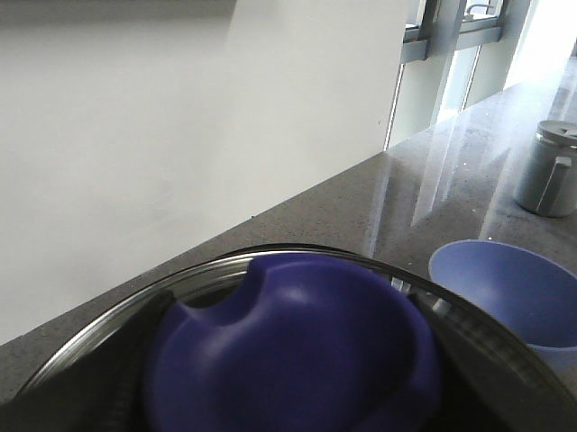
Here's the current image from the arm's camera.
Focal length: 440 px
Q: Could you estimate how far pixel x=460, y=114 is from the camera? (in m) A rough figure will do.
A: 1.10
Q: Which is closer to the camera if you compare pixel x=270, y=145 and pixel x=464, y=363?
A: pixel x=464, y=363
Q: I need to know which of pixel x=246, y=79 and pixel x=391, y=415 is farther from the camera.
A: pixel x=246, y=79
Q: does pixel x=120, y=375 exceed 0.2 metres in distance from the camera
A: No
Q: How far does pixel x=332, y=364 lie from the point of view of this shot? (in m) A rough figure will do.
A: 0.09
Q: How far is pixel x=464, y=363 located from pixel x=270, y=145? (in m) A rough figure will do.
A: 0.50
Q: Estimate how far pixel x=332, y=364 lies from pixel x=120, y=375 in the physical scene. (in m) A rough figure will do.
A: 0.04
